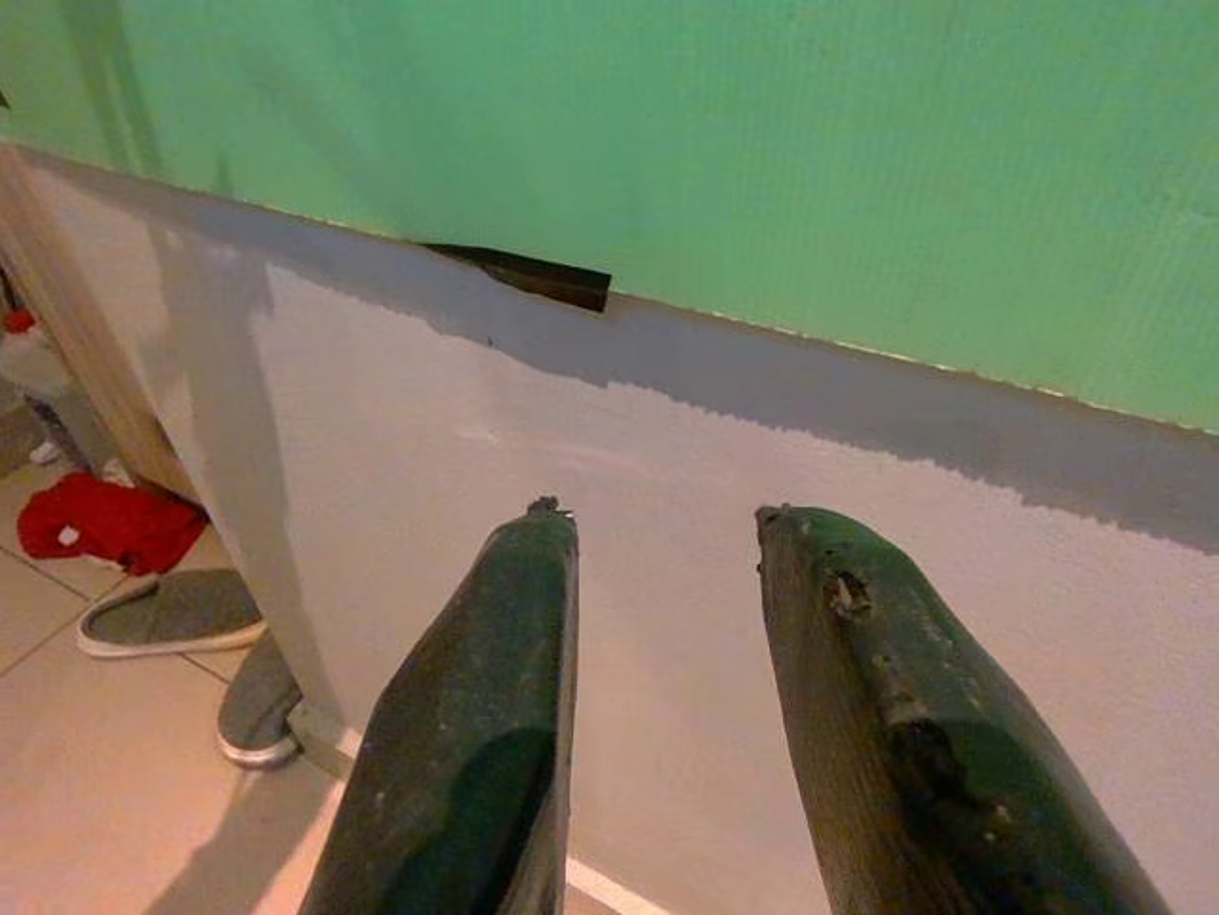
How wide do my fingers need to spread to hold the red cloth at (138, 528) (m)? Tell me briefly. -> Width-wise, the red cloth at (138, 528) comes in at 0.095 m.
